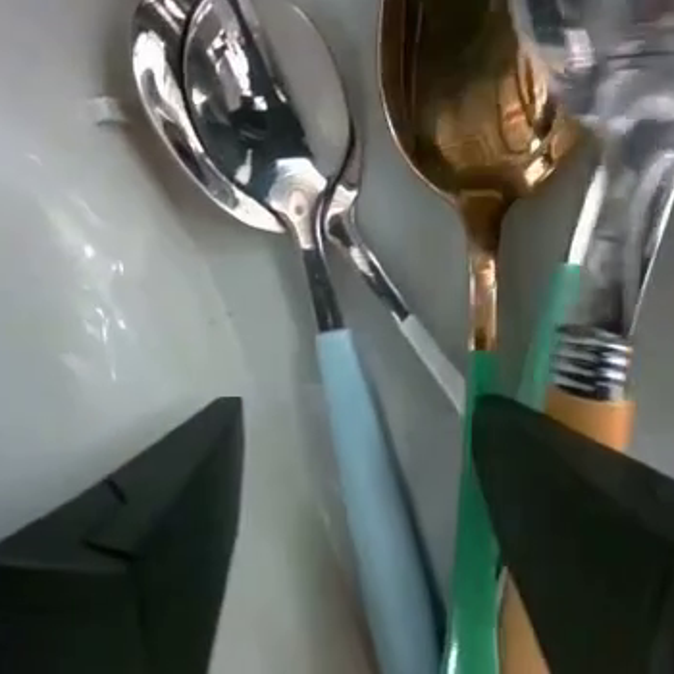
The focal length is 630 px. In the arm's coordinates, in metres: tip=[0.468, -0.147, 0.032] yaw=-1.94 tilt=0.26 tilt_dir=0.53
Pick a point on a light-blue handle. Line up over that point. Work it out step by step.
Light-blue handle: pixel (328, 347)
Where the gripper would land: (390, 385)
Offset right in the image ≈ -0.013 m
Offset up in the image ≈ 0.009 m
Image right, in the arm's axes = (cos(yaw), sin(yaw)) = (cos(-1.94), sin(-1.94)) = (-0.361, -0.933)
Image up, in the arm's axes = (-sin(yaw), cos(yaw)) = (0.933, -0.361)
Move = offset right * image right + offset up * image up = -0.013 * (-0.361, -0.933) + 0.009 * (0.933, -0.361) = (0.013, 0.009) m
Goal = tip + move = (0.468, -0.147) + (0.013, 0.009) = (0.481, -0.138) m
Length of the move = sqrt(0.013^2 + 0.009^2) = 0.016 m
Already lined up (within 0.02 m)? 0.016 < 0.02, so yes
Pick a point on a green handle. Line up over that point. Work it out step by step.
Green handle: pixel (478, 443)
Where the gripper would land: (390, 385)
Offset right in the image ≈ 0.017 m
Offset up in the image ≈ -0.001 m
Image right, in the arm's axes = (cos(yaw), sin(yaw)) = (cos(-1.94), sin(-1.94)) = (-0.361, -0.933)
Image up, in the arm's axes = (-sin(yaw), cos(yaw)) = (0.933, -0.361)
Move = offset right * image right + offset up * image up = 0.017 * (-0.361, -0.933) + (-0.001) * (0.933, -0.361) = (-0.007, -0.016) m
Goal = tip + move = (0.468, -0.147) + (-0.007, -0.016) = (0.461, -0.163) m
Length of the move = sqrt((-0.007)^2 + (-0.016)^2) = 0.017 m
Already lined up (within 0.02 m)? 0.017 < 0.02, so yes
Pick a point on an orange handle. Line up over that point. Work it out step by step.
Orange handle: pixel (607, 253)
Where the gripper would land: (390, 385)
Offset right in the image ≈ 0.036 m
Offset up in the image ≈ 0.031 m
Image right, in the arm's axes = (cos(yaw), sin(yaw)) = (cos(-1.94), sin(-1.94)) = (-0.361, -0.933)
Image up, in the arm's axes = (-sin(yaw), cos(yaw)) = (0.933, -0.361)
Move = offset right * image right + offset up * image up = 0.036 * (-0.361, -0.933) + 0.031 * (0.933, -0.361) = (0.016, -0.045) m
Goal = tip + move = (0.468, -0.147) + (0.016, -0.045) = (0.484, -0.192) m
Length of the move = sqrt(0.016^2 + (-0.045)^2) = 0.048 m
Already lined up (within 0.02 m)? 0.048 >= 0.02, so no
